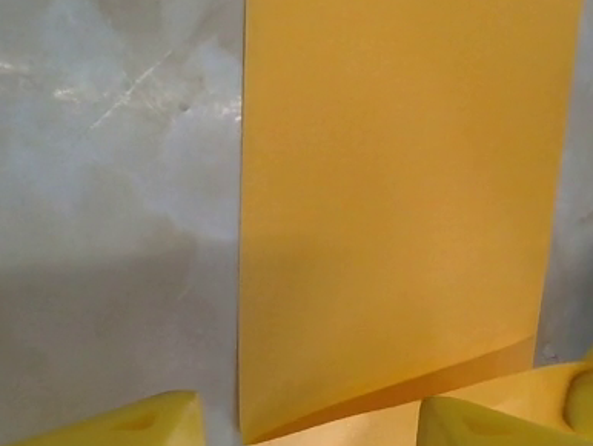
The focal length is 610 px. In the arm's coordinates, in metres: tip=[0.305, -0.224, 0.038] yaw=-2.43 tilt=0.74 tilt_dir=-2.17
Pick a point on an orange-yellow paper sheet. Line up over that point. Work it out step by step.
Orange-yellow paper sheet: pixel (410, 56)
Spot straight below the gripper: (224, 362)
Offset right in the picture ≈ 0.045 m
Offset up in the picture ≈ 0.054 m
Picture right, in the arm's axes = (cos(yaw), sin(yaw)) = (cos(-2.43), sin(-2.43)) = (-0.757, -0.653)
Picture up, in the arm's axes = (-sin(yaw), cos(yaw)) = (0.653, -0.757)
Move = offset right × picture right + offset up × picture up = 0.045 × (-0.757, -0.653) + 0.054 × (0.653, -0.757) = (0.001, -0.070) m
Goal = tip + move = (0.305, -0.224) + (0.001, -0.070) = (0.306, -0.294) m
Length of the move = √(0.001² + (-0.070)²) = 0.070 m
Already lined up (within 0.02 m)? 0.070 ≥ 0.02, so no
